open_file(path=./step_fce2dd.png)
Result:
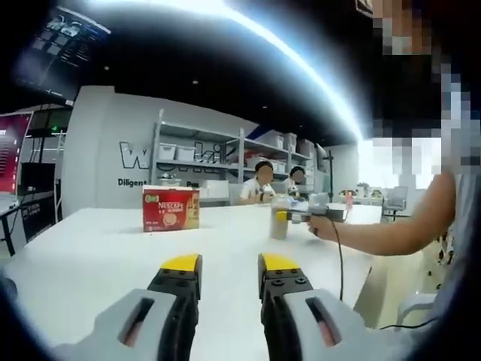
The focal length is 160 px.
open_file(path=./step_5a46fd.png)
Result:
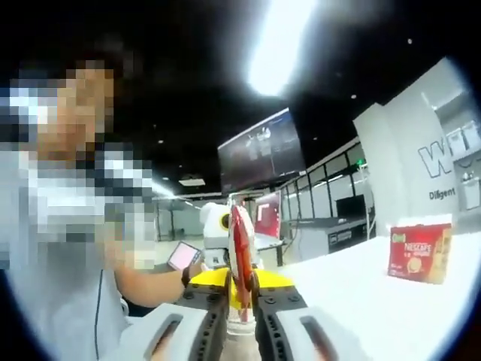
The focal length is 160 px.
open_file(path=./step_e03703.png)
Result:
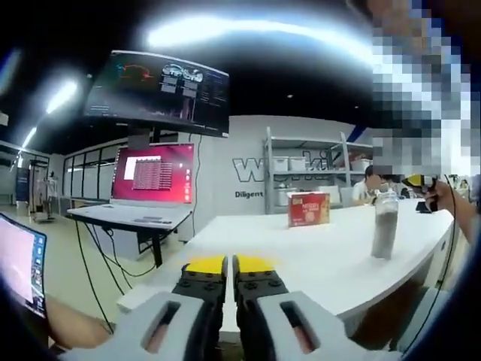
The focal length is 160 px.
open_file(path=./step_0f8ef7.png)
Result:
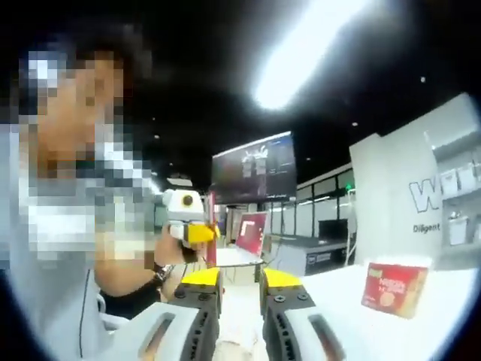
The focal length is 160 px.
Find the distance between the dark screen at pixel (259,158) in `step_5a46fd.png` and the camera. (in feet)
The dark screen at pixel (259,158) in `step_5a46fd.png` sits about 2.8 ft away.

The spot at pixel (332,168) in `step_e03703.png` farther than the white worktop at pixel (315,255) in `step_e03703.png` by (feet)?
Just about 8.3 ft.

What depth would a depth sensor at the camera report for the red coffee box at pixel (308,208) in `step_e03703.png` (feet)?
Roughly 2.5 ft.

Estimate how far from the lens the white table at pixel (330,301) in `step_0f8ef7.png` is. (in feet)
1.5 ft or so.

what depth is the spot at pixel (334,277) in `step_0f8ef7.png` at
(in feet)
Approximately 2.4 ft.

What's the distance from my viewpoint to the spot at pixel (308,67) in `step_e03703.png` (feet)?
That's 5.7 ft.

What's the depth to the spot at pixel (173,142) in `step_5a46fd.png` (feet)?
About 9.2 ft.

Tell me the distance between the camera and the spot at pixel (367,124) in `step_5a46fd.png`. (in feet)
Around 6.2 ft.

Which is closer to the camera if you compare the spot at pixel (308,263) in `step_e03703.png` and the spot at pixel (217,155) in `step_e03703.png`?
The spot at pixel (308,263) in `step_e03703.png` is in front.

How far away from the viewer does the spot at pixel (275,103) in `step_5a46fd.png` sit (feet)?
About 6.7 ft.

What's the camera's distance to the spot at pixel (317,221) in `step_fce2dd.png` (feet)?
1.6 ft, roughly.

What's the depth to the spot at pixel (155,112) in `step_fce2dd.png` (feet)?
Depth: 8.0 ft.

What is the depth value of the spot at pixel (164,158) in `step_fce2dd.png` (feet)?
Its depth is about 6.9 ft.

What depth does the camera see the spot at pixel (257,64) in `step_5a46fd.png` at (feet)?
Close to 4.3 ft.

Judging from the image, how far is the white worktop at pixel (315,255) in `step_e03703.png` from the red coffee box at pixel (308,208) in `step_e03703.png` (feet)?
It's about 1.4 ft.

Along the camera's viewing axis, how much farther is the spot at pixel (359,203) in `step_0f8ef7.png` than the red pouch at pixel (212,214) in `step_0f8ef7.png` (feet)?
About 6.5 ft further away.

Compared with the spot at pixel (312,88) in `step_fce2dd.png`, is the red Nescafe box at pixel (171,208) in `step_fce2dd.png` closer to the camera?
yes

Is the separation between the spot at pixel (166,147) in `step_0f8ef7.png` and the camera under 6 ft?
no

